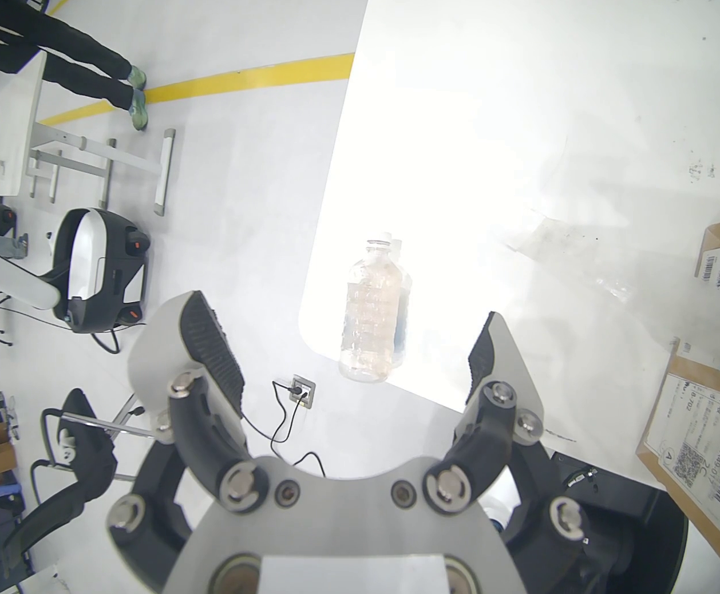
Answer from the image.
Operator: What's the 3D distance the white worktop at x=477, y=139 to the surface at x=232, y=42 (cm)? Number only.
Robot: 164
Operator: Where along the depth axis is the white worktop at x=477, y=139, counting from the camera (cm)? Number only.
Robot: 32
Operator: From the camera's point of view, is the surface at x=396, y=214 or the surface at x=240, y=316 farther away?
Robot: surface at x=240, y=316
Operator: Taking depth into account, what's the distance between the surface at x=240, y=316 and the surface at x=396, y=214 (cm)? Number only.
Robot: 112
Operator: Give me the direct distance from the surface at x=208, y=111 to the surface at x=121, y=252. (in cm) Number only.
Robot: 87
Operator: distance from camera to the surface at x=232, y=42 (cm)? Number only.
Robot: 128
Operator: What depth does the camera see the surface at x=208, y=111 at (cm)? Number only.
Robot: 134
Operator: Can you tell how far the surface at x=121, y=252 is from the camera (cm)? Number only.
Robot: 137
